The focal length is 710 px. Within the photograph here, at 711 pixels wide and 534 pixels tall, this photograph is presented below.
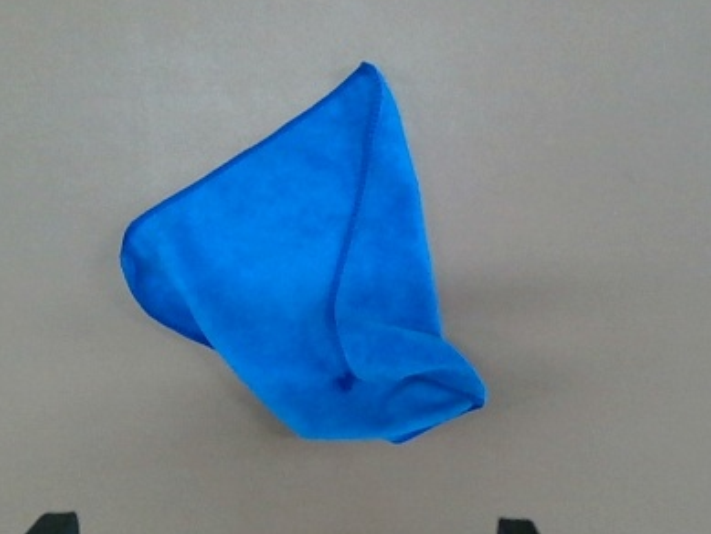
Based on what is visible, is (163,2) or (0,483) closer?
(163,2)

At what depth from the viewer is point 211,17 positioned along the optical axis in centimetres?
52.1

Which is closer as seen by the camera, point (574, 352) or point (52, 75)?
point (52, 75)

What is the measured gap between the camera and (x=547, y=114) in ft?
1.776

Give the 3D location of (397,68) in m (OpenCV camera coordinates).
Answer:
(0.031, -0.148, 0.532)

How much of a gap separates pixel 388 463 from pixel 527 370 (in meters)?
0.134

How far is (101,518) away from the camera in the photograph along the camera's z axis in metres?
0.561

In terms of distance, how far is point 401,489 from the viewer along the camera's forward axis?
1.874 ft

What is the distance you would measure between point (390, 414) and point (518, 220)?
0.178 metres

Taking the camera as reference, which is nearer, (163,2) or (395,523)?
(163,2)

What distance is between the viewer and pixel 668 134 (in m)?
0.548

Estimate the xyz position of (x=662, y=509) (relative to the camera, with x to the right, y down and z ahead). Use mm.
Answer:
(253, 200, 582)

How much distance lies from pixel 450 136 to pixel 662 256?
0.193 m

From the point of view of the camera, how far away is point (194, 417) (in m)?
0.556

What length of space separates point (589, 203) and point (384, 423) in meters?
0.231

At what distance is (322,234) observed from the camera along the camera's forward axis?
1.788 ft

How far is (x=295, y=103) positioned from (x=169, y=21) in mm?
110

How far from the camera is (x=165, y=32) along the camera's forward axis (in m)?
0.520

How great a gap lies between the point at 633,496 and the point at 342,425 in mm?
251

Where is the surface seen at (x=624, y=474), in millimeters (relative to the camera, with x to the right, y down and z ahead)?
(219, 170, 578)

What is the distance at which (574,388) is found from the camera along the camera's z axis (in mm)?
568
